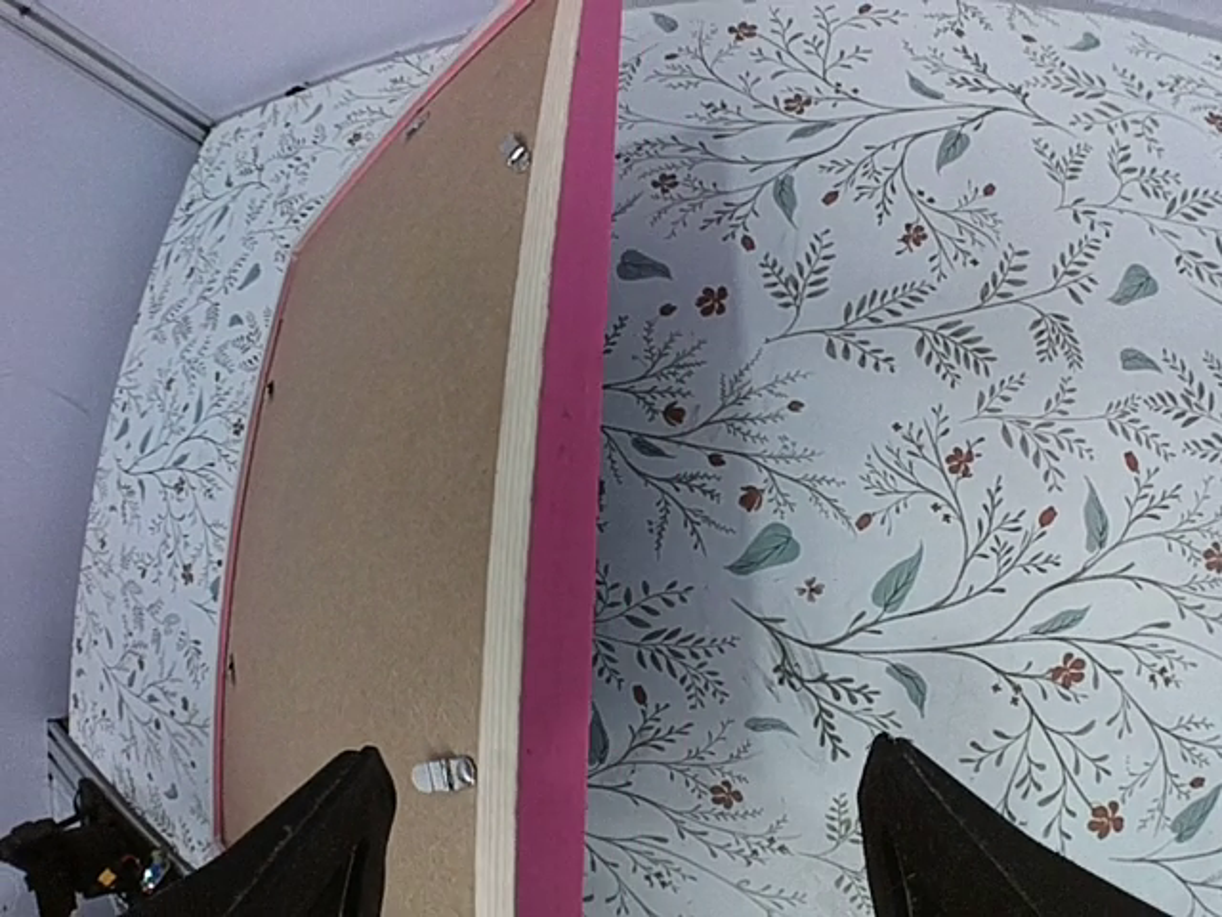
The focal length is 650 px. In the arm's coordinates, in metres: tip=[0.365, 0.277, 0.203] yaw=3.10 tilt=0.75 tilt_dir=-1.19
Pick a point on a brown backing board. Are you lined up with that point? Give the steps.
Brown backing board: at (367, 516)
Spot straight below the gripper: (779, 667)
Error right in the picture: about -0.125 m
Error up in the picture: about 0.061 m
Picture right, in the arm's axes = (cos(yaw), sin(yaw)) = (cos(3.10), sin(3.10)) = (-0.999, 0.042)
Picture up, in the arm's axes = (-sin(yaw), cos(yaw)) = (-0.042, -0.999)
Move = error right * picture right + error up * picture up = -0.125 * (-0.999, 0.042) + 0.061 * (-0.042, -0.999) = (0.122, -0.066) m
New position = tip + move = (0.365, 0.277) + (0.122, -0.066) = (0.487, 0.211) m
Length of the move = sqrt(0.122^2 + (-0.066)^2) = 0.139 m
Lined up (within 0.02 m)? 0.139 >= 0.02, so no
